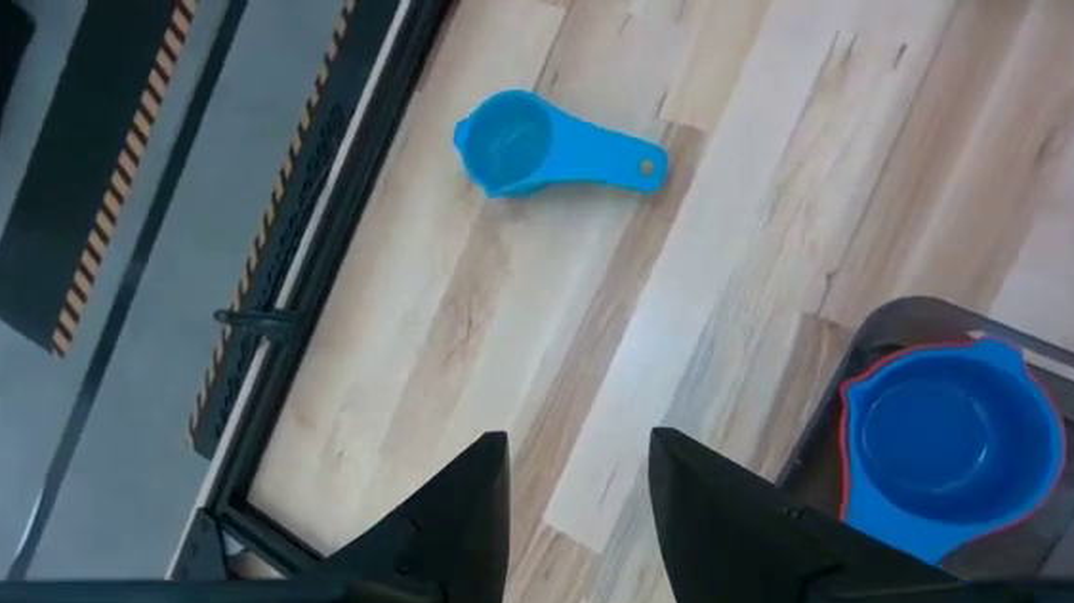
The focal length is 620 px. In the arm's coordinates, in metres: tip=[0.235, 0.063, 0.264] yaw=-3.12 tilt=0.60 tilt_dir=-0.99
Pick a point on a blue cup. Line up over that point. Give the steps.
Blue cup: pixel (954, 437)
Where the gripper would land: (701, 449)
Gap right in the image ~ 0.126 m
Gap up in the image ~ 0.005 m
Image right, in the arm's axes = (cos(yaw), sin(yaw)) = (cos(-3.12), sin(-3.12)) = (-1.000, -0.022)
Image up, in the arm's axes = (-sin(yaw), cos(yaw)) = (0.022, -1.000)
Move = gap right * image right + gap up * image up = 0.126 * (-1.000, -0.022) + 0.005 * (0.022, -1.000) = (-0.126, -0.008) m
Target = tip + move = (0.235, 0.063) + (-0.126, -0.008) = (0.109, 0.055) m
Length of the move = sqrt((-0.126)**2 + (-0.008)**2) = 0.126 m
Already lined up (within 0.02 m)? 0.126 >= 0.02, so no
